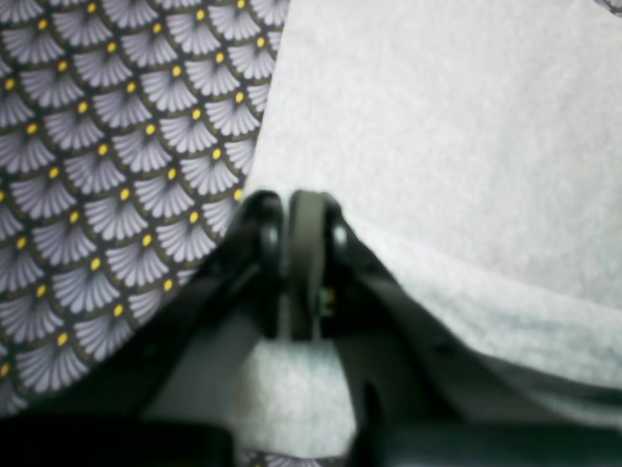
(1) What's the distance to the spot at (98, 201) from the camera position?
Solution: Around 0.190 metres.
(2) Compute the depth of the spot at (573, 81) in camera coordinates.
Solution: Around 0.273 metres.
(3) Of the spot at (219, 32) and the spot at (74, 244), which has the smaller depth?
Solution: The spot at (74, 244).
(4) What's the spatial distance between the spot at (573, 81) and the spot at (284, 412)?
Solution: Around 0.309 metres.
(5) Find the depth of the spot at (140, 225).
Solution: Around 0.192 metres.
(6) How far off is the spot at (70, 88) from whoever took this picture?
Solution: Around 0.198 metres.
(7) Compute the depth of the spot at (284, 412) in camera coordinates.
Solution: Around 0.179 metres.
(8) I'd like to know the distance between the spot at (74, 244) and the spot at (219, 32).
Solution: Around 0.156 metres.
